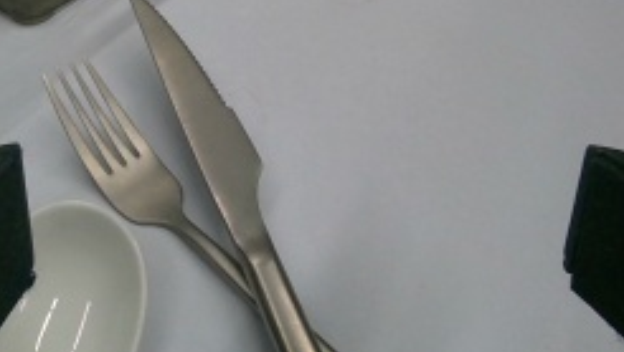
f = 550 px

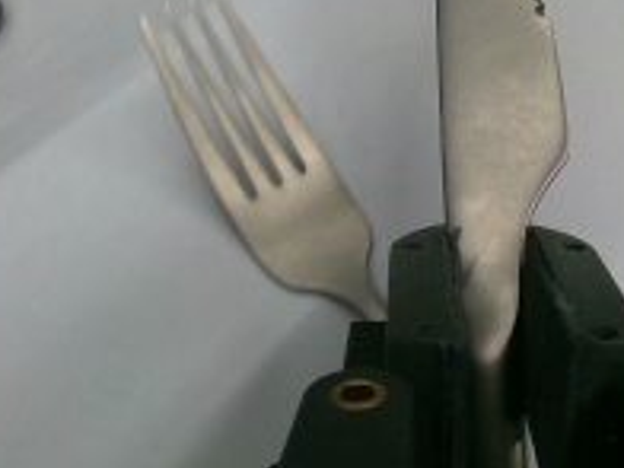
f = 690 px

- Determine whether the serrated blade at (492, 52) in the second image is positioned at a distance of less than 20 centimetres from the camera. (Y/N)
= Y
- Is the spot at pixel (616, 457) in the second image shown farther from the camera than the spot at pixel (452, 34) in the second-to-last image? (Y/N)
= N
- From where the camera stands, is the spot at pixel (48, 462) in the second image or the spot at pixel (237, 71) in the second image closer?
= spot at pixel (48, 462) in the second image
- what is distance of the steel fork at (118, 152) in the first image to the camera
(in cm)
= 19.0
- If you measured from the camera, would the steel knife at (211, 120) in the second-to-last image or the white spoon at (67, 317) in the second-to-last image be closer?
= white spoon
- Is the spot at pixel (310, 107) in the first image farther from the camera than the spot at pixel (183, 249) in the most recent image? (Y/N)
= Y
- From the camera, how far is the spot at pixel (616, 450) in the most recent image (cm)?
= 7.1
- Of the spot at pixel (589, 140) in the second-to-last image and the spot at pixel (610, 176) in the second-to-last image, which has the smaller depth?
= spot at pixel (610, 176) in the second-to-last image
